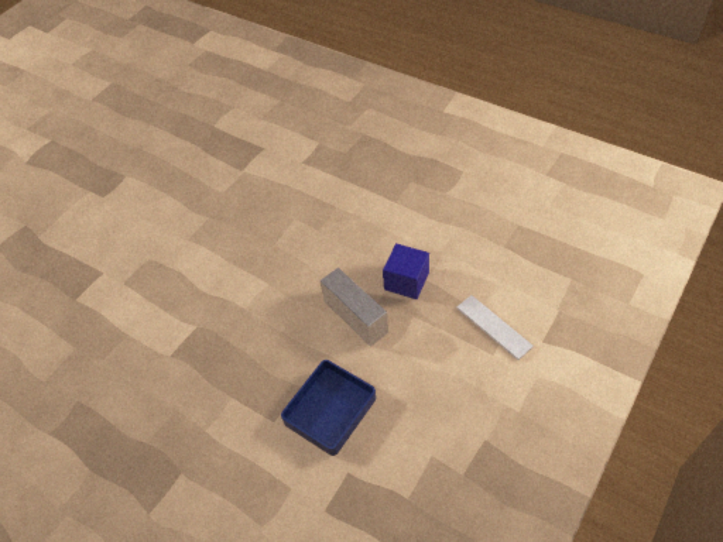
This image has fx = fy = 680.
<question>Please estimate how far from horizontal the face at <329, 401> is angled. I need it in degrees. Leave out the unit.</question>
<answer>0</answer>
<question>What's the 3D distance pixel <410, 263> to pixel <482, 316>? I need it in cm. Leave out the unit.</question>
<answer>11.8</answer>
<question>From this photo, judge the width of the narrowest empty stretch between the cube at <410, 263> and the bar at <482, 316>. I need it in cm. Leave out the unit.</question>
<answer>5.4</answer>
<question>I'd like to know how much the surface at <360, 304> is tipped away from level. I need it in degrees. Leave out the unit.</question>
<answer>0</answer>
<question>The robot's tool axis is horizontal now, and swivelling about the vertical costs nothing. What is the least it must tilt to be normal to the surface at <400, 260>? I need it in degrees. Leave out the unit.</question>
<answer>90</answer>
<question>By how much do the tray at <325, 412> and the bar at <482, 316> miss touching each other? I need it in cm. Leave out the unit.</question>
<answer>16.4</answer>
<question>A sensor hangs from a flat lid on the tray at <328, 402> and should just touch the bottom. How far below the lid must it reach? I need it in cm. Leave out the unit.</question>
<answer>1.9</answer>
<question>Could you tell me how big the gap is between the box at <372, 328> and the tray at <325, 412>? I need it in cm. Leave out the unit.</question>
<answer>5.3</answer>
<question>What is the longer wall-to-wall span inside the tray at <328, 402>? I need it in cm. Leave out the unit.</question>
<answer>8.8</answer>
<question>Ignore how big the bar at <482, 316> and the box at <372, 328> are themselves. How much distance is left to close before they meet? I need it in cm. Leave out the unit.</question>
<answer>9.8</answer>
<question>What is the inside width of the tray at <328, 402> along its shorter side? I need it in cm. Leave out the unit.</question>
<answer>7.5</answer>
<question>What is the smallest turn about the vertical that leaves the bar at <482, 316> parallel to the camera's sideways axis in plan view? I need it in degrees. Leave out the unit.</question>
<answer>49</answer>
